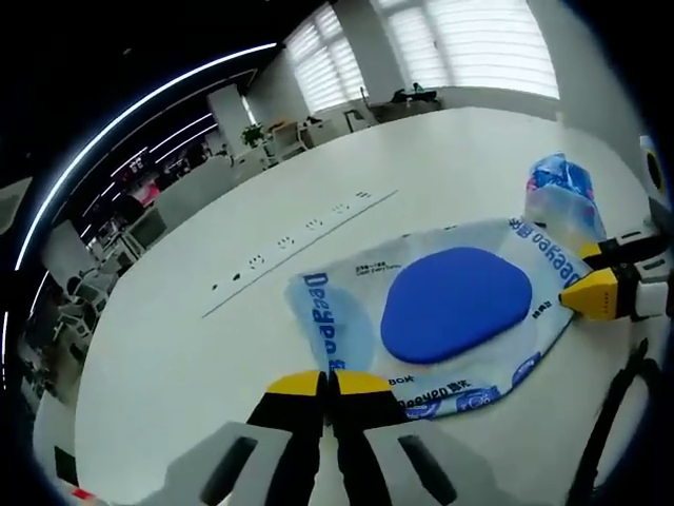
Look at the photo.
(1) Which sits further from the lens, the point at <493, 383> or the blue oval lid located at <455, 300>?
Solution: the blue oval lid located at <455, 300>
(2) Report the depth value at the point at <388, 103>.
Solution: approximately 186.0 cm
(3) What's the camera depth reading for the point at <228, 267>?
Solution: approximately 28.0 cm
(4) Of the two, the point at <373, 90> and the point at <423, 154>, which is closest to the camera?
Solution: the point at <423, 154>
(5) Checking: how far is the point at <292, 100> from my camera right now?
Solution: approximately 372.3 cm
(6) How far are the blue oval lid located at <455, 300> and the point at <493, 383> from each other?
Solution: approximately 5.8 cm
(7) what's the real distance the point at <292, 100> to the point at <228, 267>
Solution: approximately 502.1 cm
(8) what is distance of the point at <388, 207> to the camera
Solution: approximately 26.0 cm
